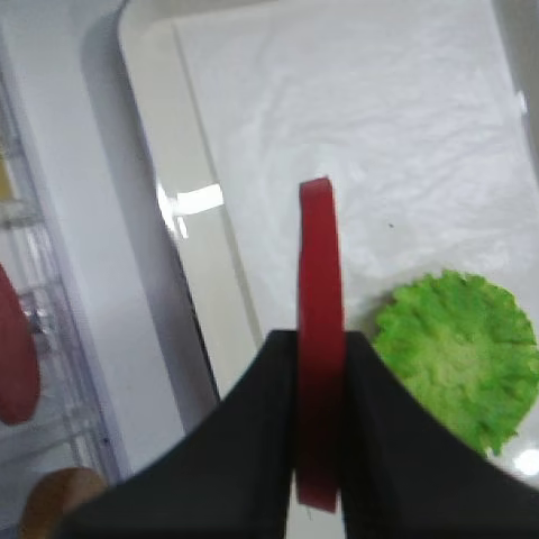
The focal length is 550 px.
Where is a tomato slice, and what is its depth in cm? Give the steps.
Pixel: (317, 271)
Edges: (318, 509), (323, 177)
Span in pixels = √((323 - 318)² + (509 - 177)²) = 332 px
Real span ≈ 7.0 cm
Depth = focal length × real span / span in pixels = 550 × 7.0 / 332 = 11.6 cm
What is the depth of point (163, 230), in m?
0.305
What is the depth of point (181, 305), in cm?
30.7
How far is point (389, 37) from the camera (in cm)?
33.9
